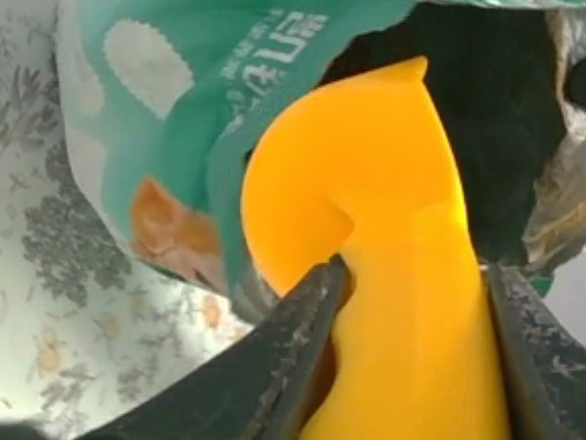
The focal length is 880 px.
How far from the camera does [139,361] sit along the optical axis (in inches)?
20.01

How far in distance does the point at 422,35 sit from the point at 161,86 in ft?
0.328

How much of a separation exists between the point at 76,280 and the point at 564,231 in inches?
11.75

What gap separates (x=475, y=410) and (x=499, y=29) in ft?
0.631

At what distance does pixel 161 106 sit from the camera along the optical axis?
317 mm

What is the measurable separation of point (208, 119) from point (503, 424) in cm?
20.0

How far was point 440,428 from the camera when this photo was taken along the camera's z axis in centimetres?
9.3

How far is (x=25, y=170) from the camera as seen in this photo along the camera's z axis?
47.6cm

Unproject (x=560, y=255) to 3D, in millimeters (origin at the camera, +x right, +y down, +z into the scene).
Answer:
(82, 11, 259)

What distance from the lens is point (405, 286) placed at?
0.126 meters

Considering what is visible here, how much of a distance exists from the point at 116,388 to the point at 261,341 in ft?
1.305

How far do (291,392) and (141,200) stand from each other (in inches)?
9.82

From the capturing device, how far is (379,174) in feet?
0.565

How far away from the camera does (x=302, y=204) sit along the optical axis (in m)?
0.179

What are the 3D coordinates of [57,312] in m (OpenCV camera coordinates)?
(-0.116, 0.046, 0.469)

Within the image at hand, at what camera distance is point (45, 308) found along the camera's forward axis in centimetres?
46.2

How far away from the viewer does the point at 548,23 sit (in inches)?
10.23

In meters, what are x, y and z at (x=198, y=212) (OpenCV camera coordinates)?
(-0.030, -0.003, 0.295)
